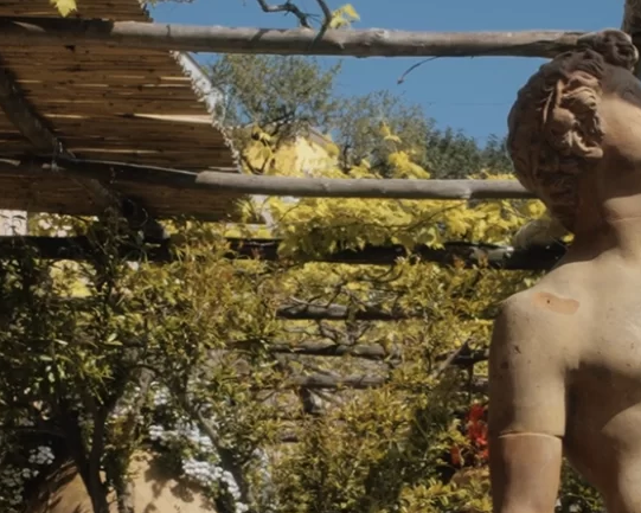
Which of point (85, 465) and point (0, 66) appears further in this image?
point (85, 465)

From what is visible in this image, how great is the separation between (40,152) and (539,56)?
91.4 inches

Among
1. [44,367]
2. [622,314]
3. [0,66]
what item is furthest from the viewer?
[44,367]

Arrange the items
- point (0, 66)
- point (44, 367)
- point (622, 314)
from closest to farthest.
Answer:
point (622, 314) < point (0, 66) < point (44, 367)

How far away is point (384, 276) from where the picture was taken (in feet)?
27.3

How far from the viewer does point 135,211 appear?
7581 millimetres

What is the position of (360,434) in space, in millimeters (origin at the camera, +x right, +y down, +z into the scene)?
(168, 740, 7384)

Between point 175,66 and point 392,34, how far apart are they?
1.00m

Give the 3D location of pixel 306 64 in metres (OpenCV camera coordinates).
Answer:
(-0.18, -2.39, 22.23)

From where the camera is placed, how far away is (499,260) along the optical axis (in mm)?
7736

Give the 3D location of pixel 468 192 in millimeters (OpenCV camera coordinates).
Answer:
(569, -245, 6843)

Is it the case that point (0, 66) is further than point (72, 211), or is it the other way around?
point (72, 211)

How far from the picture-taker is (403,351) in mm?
7630

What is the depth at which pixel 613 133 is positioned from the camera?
10.8 ft

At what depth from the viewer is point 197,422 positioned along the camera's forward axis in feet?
25.0

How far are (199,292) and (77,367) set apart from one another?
1.97 feet

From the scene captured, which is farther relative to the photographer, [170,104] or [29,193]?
[29,193]

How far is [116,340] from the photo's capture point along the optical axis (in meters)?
7.53

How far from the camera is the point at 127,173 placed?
703cm

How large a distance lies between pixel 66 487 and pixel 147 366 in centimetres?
149

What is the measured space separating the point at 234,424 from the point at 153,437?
1.14 m

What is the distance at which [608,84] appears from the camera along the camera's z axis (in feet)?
11.0

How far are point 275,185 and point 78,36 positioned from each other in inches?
54.1
